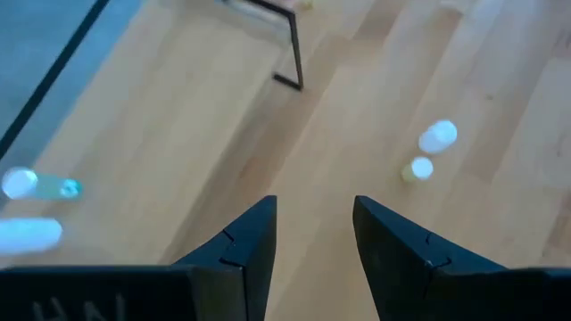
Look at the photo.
Suppose the white bottle seen at column 437, row 139 was accidentally set down in the white cap seen at column 20, row 177's spot. To return it, should it go right or left in this view? right
Which direction, right or left as seen by the camera, moves the white bottle seen at column 437, row 139 horizontally farther from the white cap seen at column 20, row 177? right
Relative to the white cap seen at column 20, row 177, does the white bottle seen at column 437, row 139 belong to the background or the foreground of the shot? the background
